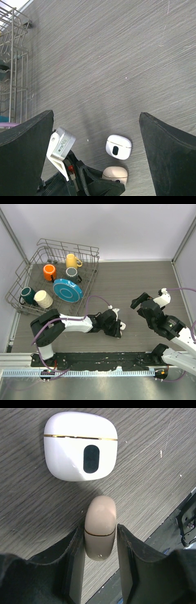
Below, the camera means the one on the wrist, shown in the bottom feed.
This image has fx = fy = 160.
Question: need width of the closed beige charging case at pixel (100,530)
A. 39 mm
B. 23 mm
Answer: B

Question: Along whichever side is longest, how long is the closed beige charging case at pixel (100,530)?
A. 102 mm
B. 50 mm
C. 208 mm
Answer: B

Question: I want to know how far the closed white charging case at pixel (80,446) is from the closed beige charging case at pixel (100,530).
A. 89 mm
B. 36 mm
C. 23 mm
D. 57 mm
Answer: D

